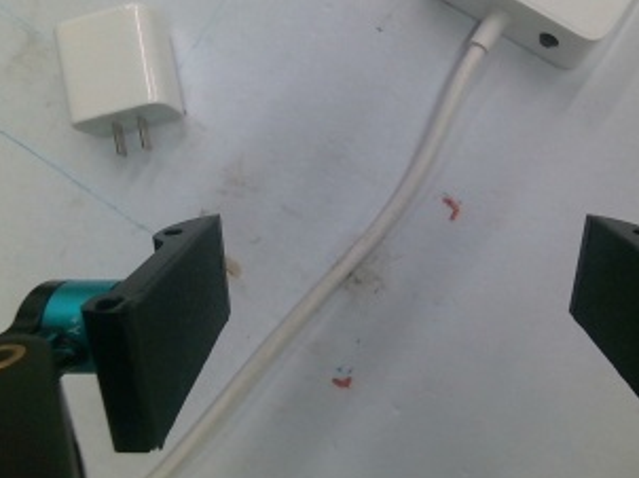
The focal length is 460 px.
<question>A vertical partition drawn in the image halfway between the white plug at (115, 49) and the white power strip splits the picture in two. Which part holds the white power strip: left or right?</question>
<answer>right</answer>
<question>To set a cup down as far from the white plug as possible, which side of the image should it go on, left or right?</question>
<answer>right</answer>
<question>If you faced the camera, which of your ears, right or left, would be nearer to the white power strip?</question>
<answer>left</answer>
